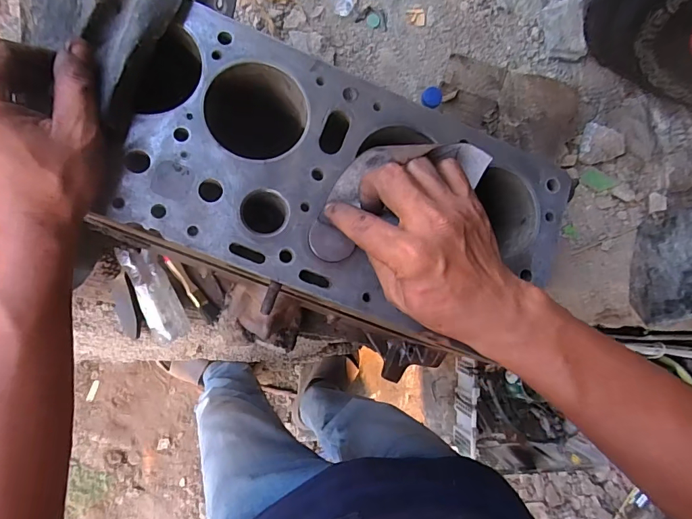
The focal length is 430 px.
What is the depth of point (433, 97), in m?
0.661
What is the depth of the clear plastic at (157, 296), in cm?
78.5
